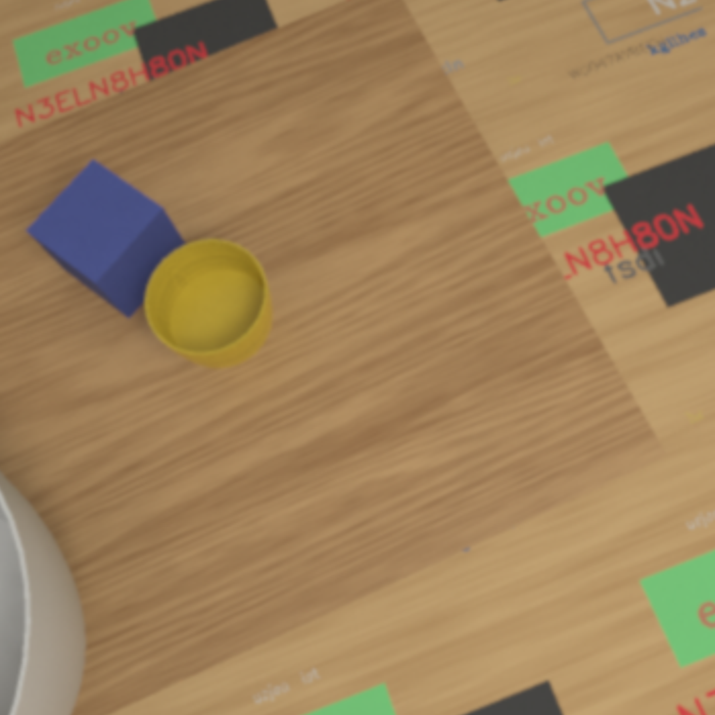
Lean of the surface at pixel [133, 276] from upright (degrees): 0 deg
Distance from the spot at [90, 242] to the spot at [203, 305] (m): 0.072 m
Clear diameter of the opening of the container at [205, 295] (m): 0.063 m
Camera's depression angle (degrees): 71 deg
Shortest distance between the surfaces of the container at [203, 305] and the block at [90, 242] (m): 0.012 m
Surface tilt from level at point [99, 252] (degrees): 0 deg
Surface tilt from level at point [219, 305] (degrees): 0 deg
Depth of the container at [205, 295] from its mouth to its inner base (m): 0.031 m
